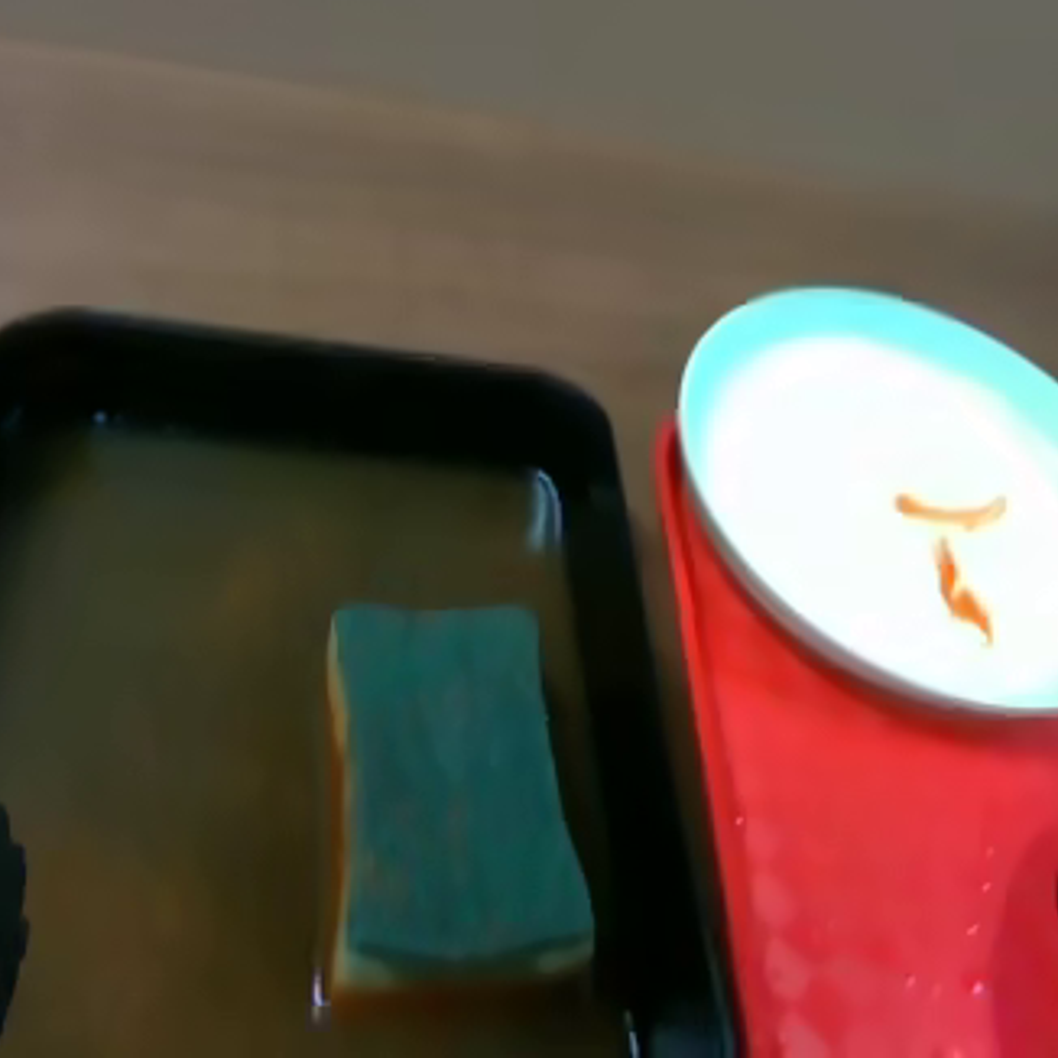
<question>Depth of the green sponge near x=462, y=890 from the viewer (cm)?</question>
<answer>about 22.2 centimetres</answer>
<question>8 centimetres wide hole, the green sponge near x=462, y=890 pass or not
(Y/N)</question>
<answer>Y</answer>
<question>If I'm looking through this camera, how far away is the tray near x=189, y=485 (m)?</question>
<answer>about 0.323 metres</answer>
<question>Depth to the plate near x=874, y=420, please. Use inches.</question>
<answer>about 15.9 inches</answer>
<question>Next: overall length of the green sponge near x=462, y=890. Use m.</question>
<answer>about 0.090 metres</answer>
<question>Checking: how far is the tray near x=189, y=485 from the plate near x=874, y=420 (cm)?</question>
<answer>about 25.0 centimetres</answer>
